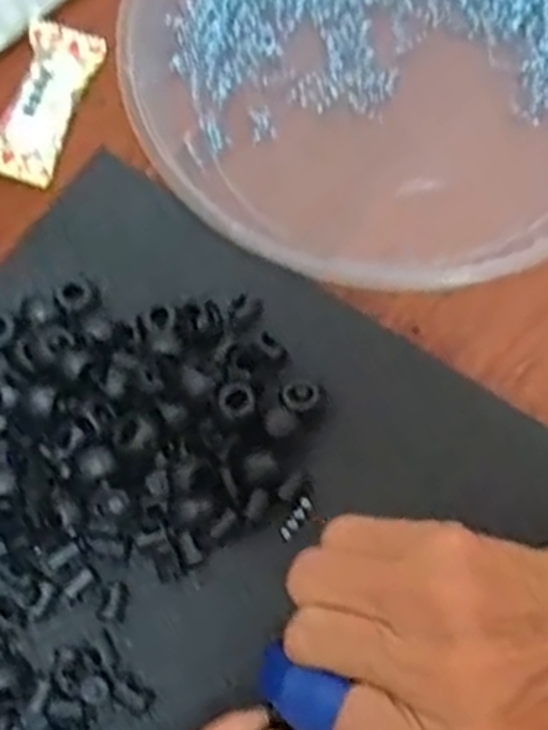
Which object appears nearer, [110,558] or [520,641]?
[520,641]

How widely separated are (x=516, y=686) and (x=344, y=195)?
0.782 ft

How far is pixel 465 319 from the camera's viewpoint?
37.8 cm

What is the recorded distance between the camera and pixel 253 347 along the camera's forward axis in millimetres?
363

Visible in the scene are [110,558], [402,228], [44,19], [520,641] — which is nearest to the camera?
[520,641]

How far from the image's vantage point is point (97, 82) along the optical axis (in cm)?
44.2

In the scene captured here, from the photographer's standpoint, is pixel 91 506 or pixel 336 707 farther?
pixel 91 506

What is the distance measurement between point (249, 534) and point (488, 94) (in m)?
0.219

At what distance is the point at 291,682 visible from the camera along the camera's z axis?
0.249 m

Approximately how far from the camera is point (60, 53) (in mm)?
435

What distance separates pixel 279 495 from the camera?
339 millimetres

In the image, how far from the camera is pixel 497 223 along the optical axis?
15.50 inches

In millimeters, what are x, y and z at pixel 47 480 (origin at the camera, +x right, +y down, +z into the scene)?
(-84, 43, 341)

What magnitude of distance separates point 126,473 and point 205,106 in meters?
0.177

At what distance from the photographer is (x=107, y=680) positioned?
318mm

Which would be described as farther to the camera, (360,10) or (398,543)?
(360,10)

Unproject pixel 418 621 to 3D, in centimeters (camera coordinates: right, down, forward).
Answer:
(3.8, 6.7, 23.4)

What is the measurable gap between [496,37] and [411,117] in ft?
0.176

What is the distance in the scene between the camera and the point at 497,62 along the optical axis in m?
0.419

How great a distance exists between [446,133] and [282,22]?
3.65 inches

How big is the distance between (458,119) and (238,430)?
0.558ft

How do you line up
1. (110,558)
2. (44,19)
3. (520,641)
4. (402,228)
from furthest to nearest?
(44,19)
(402,228)
(110,558)
(520,641)

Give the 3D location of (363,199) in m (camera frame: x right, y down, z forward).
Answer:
(0.038, -0.070, 0.408)
